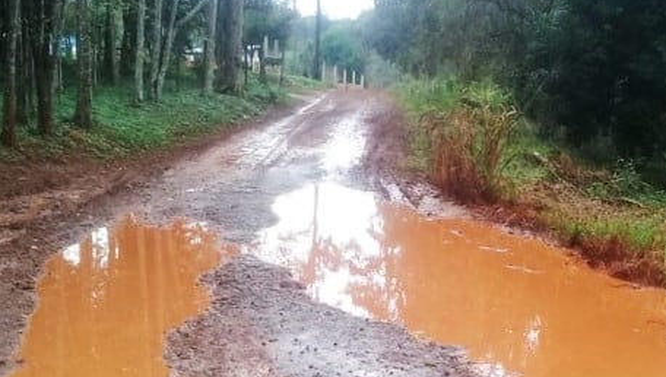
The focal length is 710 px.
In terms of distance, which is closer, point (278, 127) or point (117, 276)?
point (117, 276)

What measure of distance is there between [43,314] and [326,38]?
151 ft

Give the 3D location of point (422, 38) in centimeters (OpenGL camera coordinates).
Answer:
(329, 547, -2573)

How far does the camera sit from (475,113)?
1075 cm

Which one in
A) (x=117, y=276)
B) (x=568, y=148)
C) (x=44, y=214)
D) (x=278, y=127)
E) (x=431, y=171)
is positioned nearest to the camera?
(x=117, y=276)

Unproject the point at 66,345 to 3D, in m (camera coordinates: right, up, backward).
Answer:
(-1.93, -1.14, -5.29)

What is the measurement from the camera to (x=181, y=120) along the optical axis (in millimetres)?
17538

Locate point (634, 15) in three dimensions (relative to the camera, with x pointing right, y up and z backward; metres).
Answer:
(5.89, 3.38, -13.52)

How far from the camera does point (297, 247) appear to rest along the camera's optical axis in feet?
26.5

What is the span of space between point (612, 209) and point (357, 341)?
18.0ft

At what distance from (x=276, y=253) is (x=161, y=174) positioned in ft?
15.5

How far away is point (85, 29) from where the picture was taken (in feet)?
47.2

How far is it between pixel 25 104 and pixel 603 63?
11261mm

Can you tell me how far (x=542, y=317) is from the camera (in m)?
6.43

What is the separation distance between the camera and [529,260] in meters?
8.02

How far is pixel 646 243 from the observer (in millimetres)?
7650

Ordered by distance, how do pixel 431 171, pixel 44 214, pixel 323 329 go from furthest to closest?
pixel 431 171
pixel 44 214
pixel 323 329

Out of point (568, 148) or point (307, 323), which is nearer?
point (307, 323)

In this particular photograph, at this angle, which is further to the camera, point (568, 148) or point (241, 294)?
point (568, 148)

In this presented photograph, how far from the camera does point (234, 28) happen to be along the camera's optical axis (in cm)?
2445

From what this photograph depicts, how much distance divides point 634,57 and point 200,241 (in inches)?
385

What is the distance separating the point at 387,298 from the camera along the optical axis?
6714mm

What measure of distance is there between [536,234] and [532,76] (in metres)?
7.39
